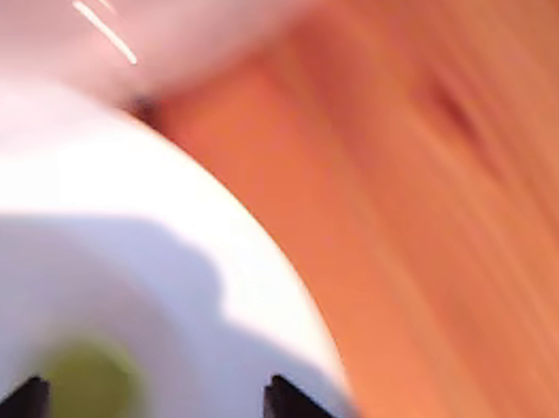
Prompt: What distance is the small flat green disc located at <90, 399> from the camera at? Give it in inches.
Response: Approximately 9 in

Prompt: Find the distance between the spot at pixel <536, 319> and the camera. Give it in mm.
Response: Approximately 281 mm

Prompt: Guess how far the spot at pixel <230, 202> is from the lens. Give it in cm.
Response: Approximately 25 cm

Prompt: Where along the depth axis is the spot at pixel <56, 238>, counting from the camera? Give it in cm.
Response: Approximately 25 cm

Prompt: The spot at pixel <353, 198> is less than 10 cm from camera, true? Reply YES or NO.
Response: NO

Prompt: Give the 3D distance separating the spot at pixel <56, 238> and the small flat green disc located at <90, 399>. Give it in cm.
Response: Approximately 4 cm

